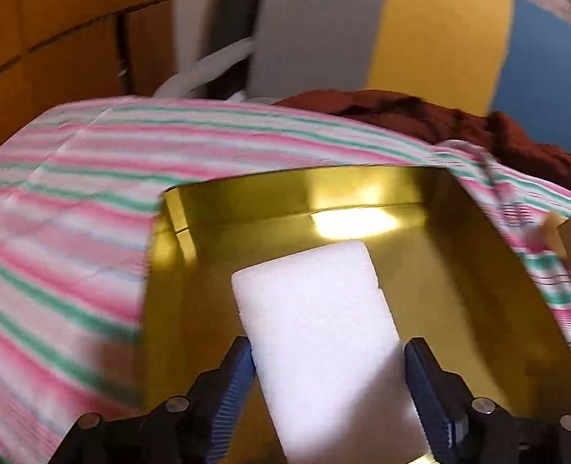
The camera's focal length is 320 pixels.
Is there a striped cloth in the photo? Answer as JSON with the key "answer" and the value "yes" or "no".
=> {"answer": "yes"}
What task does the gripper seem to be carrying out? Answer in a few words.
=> Moving an object at a container
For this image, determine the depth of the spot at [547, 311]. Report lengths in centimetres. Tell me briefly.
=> Estimated at 16.8 centimeters.
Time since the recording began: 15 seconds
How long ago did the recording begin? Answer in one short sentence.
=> The recording began 15 seconds ago.
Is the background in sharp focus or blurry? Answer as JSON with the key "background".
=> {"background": "blurry"}
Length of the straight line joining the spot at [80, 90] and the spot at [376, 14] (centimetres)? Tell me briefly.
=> About 91.2 centimeters.
